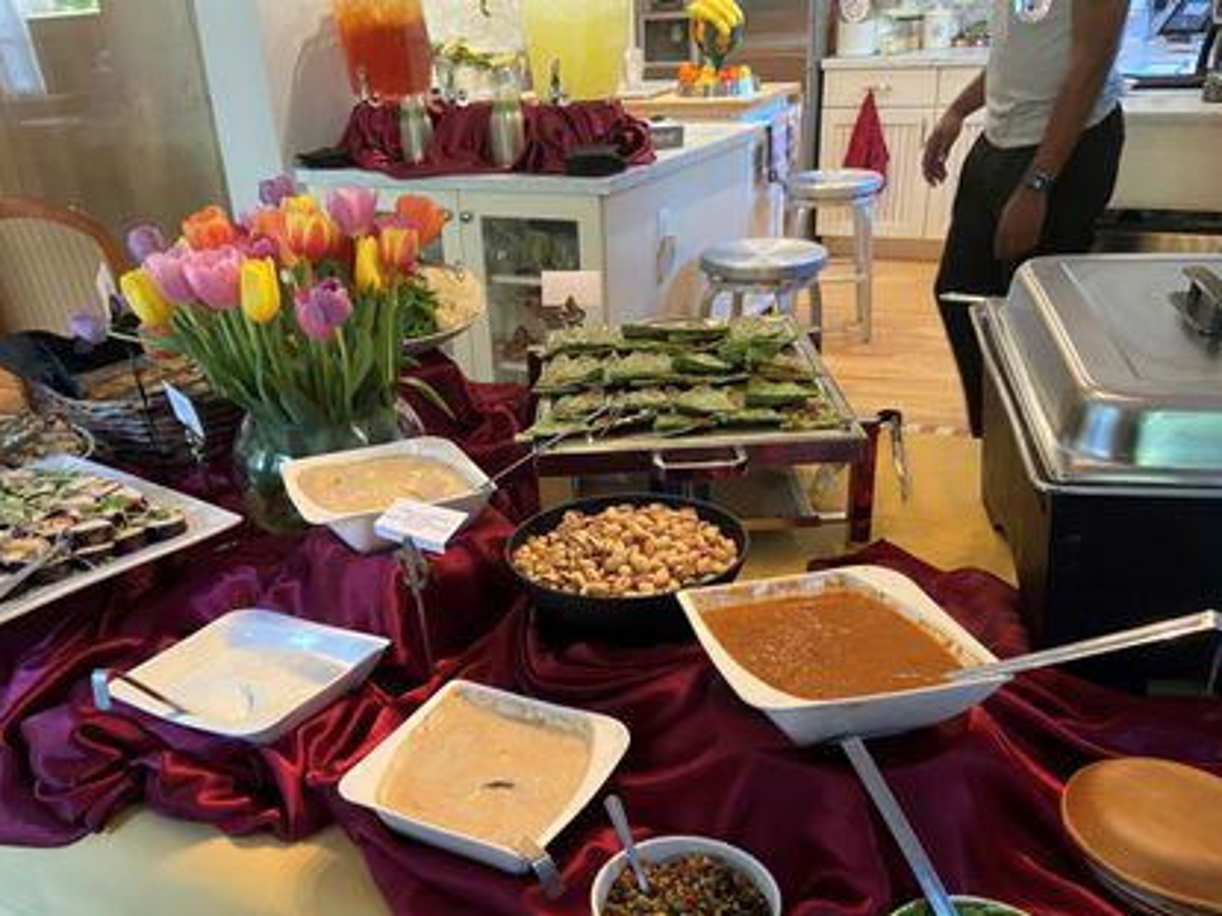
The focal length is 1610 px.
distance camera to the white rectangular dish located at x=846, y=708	1.5 m
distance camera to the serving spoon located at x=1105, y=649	1.5 m
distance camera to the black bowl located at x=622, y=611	1.8 m
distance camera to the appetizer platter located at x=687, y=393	2.1 m
